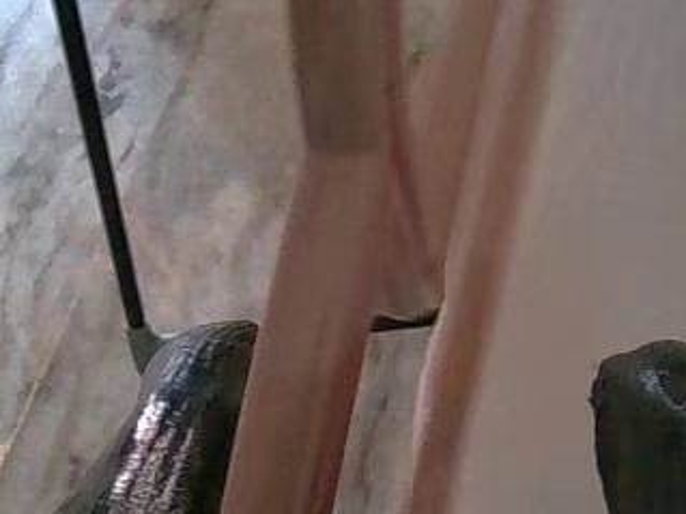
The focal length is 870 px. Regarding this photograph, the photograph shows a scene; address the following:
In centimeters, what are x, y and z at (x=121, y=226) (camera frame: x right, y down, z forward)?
(-18.6, -2.4, 74.6)

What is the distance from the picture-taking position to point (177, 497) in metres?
0.07

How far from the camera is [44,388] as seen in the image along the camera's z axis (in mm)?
848

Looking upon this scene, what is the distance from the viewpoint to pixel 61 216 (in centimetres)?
95.5

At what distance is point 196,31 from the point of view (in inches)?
43.70

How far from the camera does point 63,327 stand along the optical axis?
883mm

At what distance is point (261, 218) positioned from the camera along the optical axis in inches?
38.01

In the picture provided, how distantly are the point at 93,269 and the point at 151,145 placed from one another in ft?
0.57

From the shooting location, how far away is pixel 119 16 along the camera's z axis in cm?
111.9

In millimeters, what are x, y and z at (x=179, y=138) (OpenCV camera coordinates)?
(-186, -132, 1019)

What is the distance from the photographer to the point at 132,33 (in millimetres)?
1104

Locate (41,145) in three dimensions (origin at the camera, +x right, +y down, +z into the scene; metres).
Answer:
(-0.339, -0.124, 1.007)

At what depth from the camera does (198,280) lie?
0.92 m
